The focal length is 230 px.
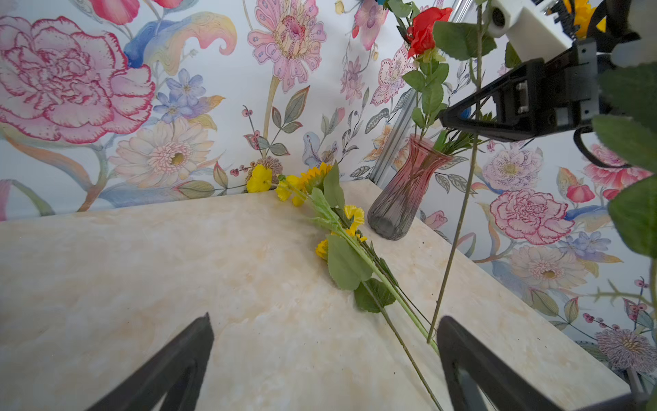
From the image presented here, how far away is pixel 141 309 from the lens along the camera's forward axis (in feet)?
0.820

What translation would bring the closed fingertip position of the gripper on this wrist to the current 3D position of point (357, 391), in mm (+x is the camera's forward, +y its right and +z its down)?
(170, 36, 156)

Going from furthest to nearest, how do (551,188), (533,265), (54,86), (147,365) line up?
1. (533,265)
2. (551,188)
3. (54,86)
4. (147,365)

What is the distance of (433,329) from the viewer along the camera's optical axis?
1.212 ft

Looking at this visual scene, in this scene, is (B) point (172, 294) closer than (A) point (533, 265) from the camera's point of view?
Yes

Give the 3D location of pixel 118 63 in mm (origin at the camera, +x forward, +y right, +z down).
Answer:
(278, -251, -155)

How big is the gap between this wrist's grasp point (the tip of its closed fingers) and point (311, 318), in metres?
0.244

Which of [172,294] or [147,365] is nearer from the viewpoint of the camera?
[147,365]

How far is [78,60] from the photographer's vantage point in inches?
10.10

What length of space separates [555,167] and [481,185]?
0.502 ft

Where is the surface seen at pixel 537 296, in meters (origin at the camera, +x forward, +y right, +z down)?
(0.601, 0.554, 0.235)

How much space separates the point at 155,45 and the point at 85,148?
0.156 metres

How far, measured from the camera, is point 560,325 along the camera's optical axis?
576 millimetres

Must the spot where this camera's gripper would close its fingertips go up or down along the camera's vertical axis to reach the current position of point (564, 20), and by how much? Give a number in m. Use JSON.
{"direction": "up", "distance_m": 0.203}

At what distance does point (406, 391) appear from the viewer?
0.938 ft

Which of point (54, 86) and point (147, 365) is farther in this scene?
point (54, 86)

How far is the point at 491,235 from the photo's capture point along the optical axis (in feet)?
2.151

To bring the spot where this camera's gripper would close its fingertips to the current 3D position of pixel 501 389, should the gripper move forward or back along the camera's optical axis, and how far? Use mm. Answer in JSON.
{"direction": "back", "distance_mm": 33}

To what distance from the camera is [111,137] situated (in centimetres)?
31.2

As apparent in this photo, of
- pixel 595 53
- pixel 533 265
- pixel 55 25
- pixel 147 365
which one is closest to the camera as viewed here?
pixel 147 365

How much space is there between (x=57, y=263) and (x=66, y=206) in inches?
4.30

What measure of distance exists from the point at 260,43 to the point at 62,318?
40.2cm

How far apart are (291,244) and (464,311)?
14.09 inches

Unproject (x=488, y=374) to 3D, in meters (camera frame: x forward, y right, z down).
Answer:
(0.067, 0.047, 0.047)

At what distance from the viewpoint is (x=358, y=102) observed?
597mm

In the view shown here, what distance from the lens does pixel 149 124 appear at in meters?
0.332

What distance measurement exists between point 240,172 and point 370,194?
397 mm
